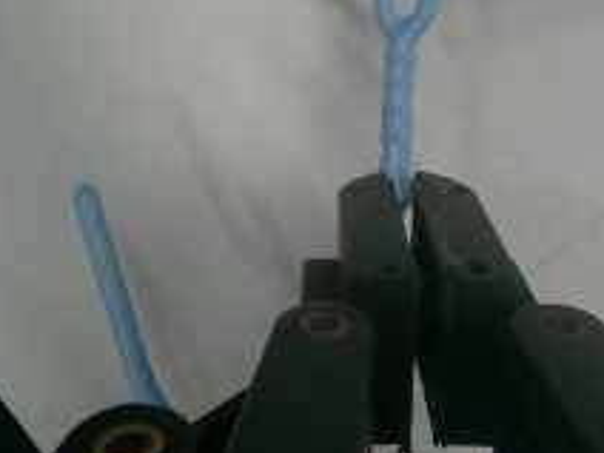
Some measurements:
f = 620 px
Q1. As seen in the photo, which lies farther from the camera: the point at (4, 206) or the point at (169, 425)?
A1. The point at (4, 206).

Q2. quick check: the point at (198, 386) or the point at (460, 334) closer to cam?
A2. The point at (460, 334).

Q3. Quick check: how far is the point at (138, 58) from the point at (198, 386)? I need it in centimeters.
A3. Around 7.8 centimeters.

Q4. More than 7 centimeters between the camera and the point at (146, 66)? (Y/N)
A4. Y.

Q5. What distance separates the point at (198, 123) from the camera? I need it in centimeters.
A5. Around 14.5 centimeters.

Q6. How far does the camera sit from the point at (138, 58)? I need it in centimeters.
A6. Around 14.6 centimeters.

